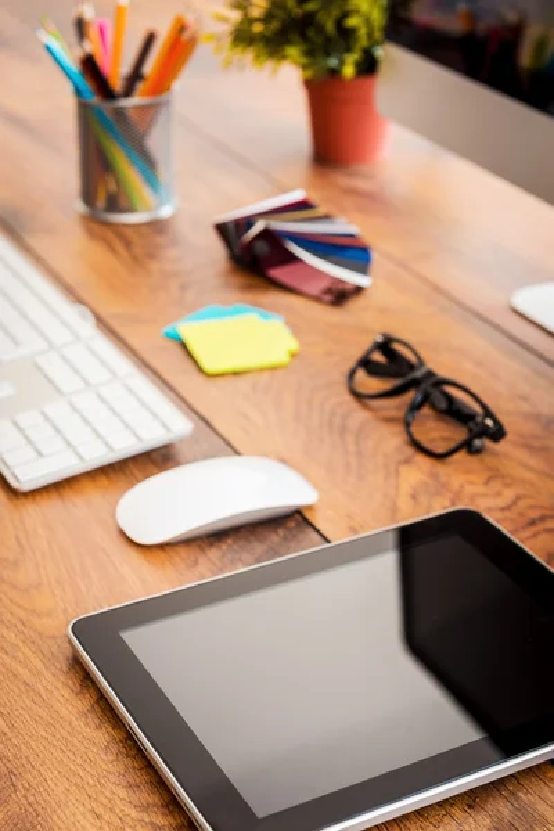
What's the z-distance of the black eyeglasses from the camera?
1.15 m
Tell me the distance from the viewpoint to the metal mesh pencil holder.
1.33 m
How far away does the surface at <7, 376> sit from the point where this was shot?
1.12 m
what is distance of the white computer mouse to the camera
1.03 m
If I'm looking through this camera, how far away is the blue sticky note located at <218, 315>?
1.23 m
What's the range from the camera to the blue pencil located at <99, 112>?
1.31 m
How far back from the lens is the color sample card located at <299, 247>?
1.29 m
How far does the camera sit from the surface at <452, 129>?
1.31 m
